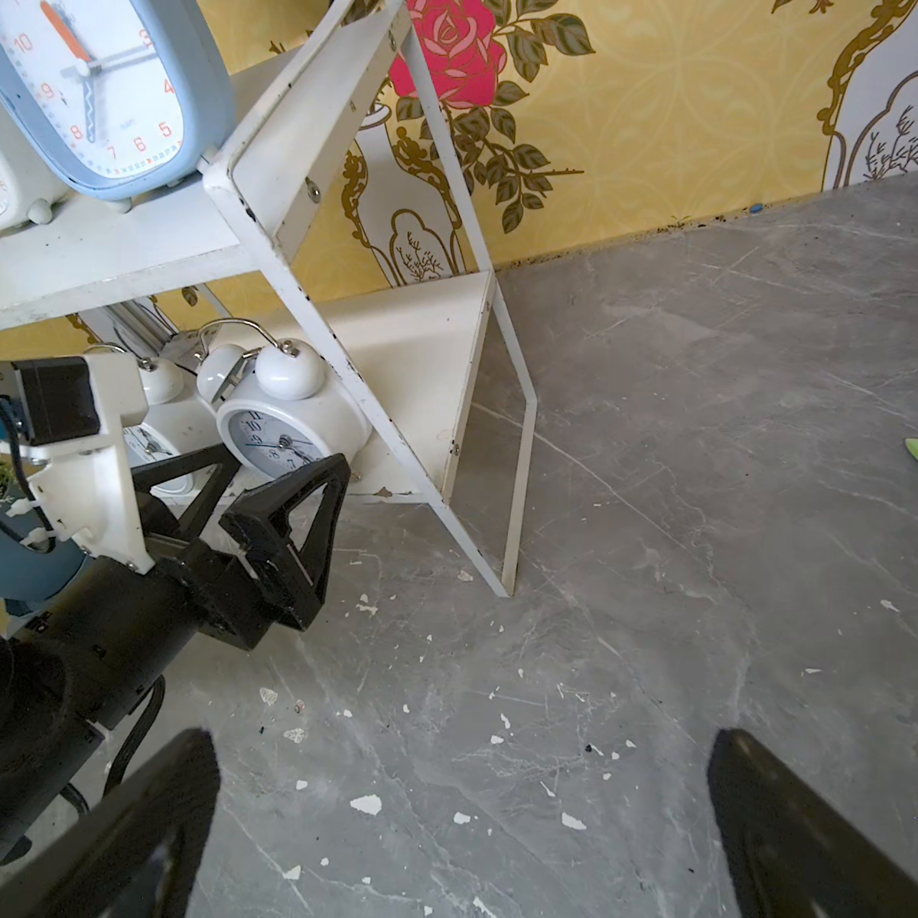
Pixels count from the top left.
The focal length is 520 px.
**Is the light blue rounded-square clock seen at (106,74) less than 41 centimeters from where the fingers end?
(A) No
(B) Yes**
B

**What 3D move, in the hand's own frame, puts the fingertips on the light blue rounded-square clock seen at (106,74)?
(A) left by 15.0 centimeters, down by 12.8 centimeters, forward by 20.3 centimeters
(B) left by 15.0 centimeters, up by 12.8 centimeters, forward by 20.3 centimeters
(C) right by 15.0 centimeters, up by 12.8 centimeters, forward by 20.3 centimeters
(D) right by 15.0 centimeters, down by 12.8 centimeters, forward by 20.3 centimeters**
B

